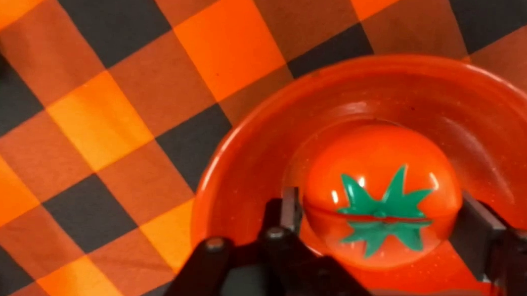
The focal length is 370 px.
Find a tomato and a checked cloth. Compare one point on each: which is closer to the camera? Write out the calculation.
Tomato: pixel (382, 148), depth: about 14.1 cm
Checked cloth: pixel (97, 125), depth: about 19.5 cm
Compare the depths: 14.1 < 19.5
Closer: tomato
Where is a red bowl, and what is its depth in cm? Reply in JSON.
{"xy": [407, 83], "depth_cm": 14.2}
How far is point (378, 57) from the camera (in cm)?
12.8
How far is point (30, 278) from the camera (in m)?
0.232
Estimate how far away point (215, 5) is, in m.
0.172
